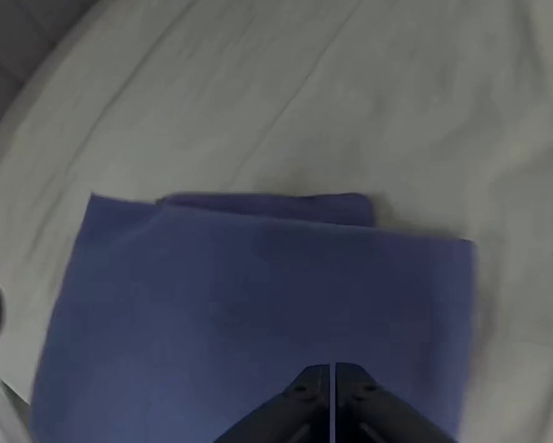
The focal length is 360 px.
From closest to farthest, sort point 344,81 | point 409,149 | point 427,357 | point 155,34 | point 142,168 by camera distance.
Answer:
point 427,357 < point 409,149 < point 344,81 < point 142,168 < point 155,34

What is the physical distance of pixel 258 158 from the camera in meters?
0.25

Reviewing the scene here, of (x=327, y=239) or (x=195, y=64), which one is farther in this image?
(x=195, y=64)

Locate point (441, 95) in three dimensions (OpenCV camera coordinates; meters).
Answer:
(0.112, -0.088, 0.218)

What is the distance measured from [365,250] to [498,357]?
85 mm

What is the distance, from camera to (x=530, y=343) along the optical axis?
0.440 feet

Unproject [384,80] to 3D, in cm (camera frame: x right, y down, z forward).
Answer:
(7.8, -10.6, 24.3)

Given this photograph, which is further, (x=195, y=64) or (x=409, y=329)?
(x=195, y=64)

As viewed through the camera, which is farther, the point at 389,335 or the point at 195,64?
the point at 195,64

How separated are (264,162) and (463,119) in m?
0.14

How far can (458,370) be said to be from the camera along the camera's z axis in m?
0.13

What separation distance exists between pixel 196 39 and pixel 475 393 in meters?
0.43

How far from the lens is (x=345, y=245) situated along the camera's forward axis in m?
0.16

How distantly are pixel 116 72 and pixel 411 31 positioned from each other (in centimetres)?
37.7

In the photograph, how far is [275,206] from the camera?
233 mm

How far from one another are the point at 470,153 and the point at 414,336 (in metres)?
0.12

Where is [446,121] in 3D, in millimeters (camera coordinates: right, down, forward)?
(108, -66, 207)

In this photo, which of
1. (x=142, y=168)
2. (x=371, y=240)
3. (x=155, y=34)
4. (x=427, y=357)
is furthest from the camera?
(x=155, y=34)

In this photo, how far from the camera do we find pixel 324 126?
0.797 ft

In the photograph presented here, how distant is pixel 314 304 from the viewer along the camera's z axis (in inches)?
6.14

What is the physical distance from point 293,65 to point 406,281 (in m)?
0.22

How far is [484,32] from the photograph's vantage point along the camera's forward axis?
0.751ft

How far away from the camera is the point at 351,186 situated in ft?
0.70
